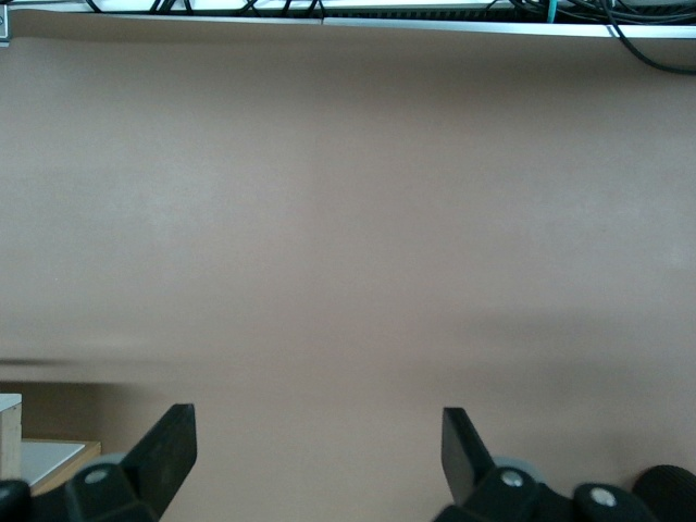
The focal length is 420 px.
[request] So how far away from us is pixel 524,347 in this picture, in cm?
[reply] 54.1 centimetres from the camera.
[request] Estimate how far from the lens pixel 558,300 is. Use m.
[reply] 0.537 metres or so.
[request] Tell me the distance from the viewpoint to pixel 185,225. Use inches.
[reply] About 21.3 inches.
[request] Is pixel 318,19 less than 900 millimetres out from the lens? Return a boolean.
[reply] True
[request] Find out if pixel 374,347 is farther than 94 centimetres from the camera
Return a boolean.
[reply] False
